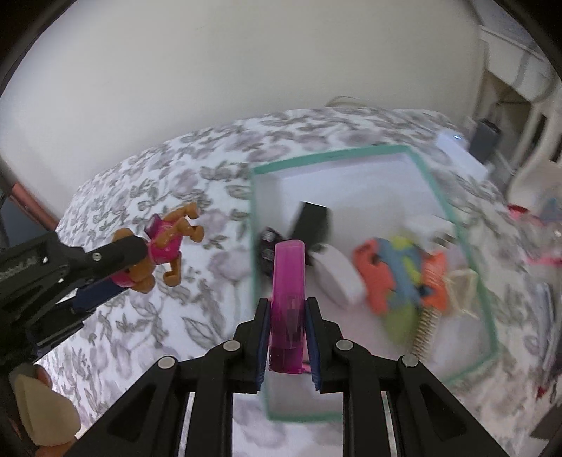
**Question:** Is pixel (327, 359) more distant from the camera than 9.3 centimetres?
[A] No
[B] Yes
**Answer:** [A] No

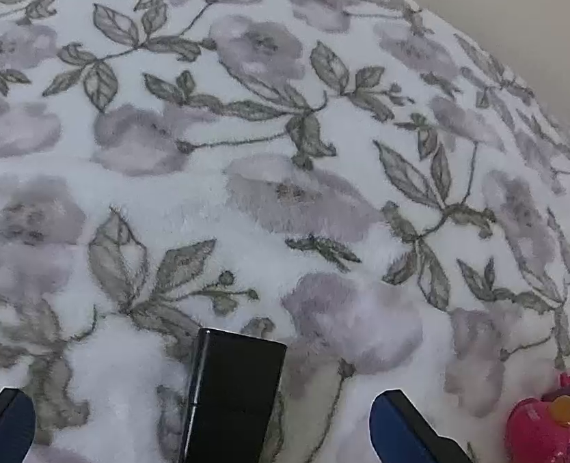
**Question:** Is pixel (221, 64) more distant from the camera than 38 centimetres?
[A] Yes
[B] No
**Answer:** [B] No

